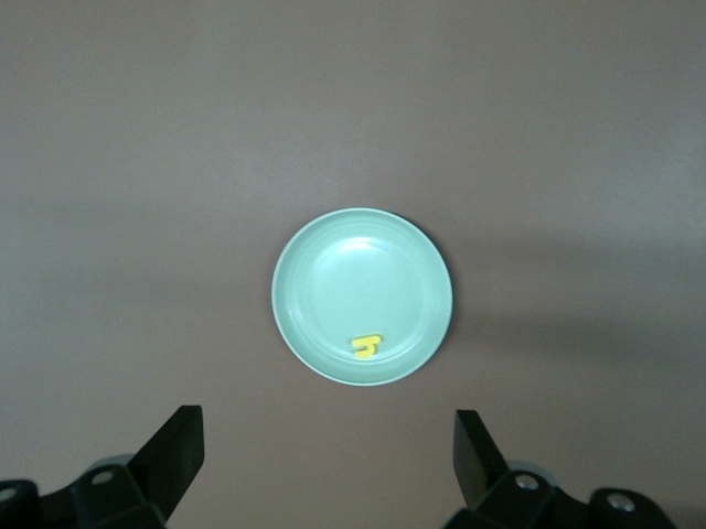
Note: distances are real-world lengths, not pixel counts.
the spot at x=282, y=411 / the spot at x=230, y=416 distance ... 7.2 cm
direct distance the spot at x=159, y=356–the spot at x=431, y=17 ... 51.6 cm
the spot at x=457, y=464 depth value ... 14.5 cm
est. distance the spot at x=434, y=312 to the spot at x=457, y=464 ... 33.5 cm
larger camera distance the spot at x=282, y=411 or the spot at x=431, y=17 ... the spot at x=282, y=411
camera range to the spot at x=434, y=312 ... 47.5 cm
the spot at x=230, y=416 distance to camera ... 54.6 cm
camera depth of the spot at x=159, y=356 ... 55.1 cm
